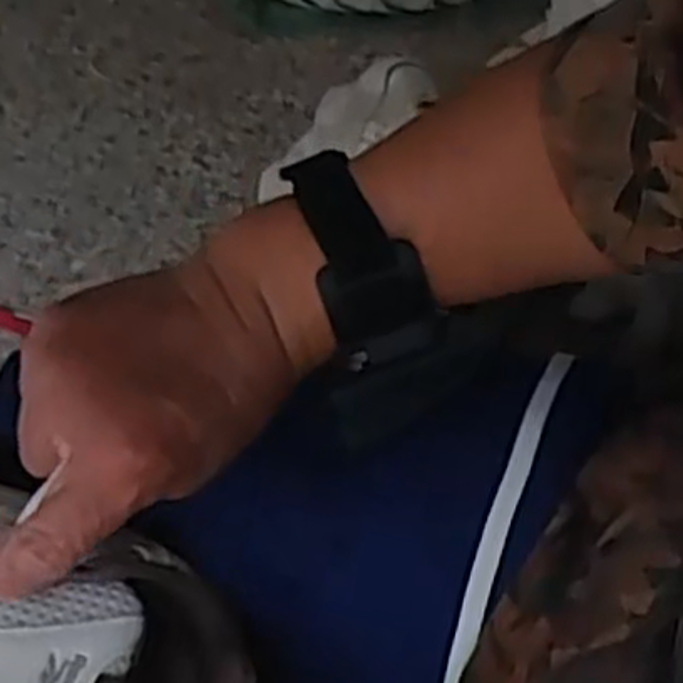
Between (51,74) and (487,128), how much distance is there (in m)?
0.88

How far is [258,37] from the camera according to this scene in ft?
3.76

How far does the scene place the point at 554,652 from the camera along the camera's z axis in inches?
13.83

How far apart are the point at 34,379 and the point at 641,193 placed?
20.3cm

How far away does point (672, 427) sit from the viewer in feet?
1.36

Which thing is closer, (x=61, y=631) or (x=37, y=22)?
(x=61, y=631)

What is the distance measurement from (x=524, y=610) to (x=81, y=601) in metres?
0.15

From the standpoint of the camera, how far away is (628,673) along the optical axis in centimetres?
30.9

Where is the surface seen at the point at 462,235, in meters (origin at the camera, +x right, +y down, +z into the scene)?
(0.042, -0.037, 0.376)

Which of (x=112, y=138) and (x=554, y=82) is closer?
(x=554, y=82)

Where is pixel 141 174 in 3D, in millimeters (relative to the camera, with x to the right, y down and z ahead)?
(-191, -161, 1063)

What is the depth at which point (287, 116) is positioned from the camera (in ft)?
3.62

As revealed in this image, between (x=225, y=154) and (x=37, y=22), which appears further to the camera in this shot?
(x=37, y=22)

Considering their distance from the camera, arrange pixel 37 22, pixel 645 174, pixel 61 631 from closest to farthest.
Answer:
pixel 645 174 → pixel 61 631 → pixel 37 22

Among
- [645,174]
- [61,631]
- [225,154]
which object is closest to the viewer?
[645,174]

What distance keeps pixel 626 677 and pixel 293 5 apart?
37.24 inches

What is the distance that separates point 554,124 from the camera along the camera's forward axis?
33.6 centimetres

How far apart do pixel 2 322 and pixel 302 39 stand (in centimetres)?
41.7

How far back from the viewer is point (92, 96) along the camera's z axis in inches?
44.09

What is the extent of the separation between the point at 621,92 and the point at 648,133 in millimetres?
18

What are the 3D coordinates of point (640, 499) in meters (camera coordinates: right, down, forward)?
(0.104, 0.055, 0.383)

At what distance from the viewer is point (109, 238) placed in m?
1.03

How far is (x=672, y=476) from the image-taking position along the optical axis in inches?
15.23
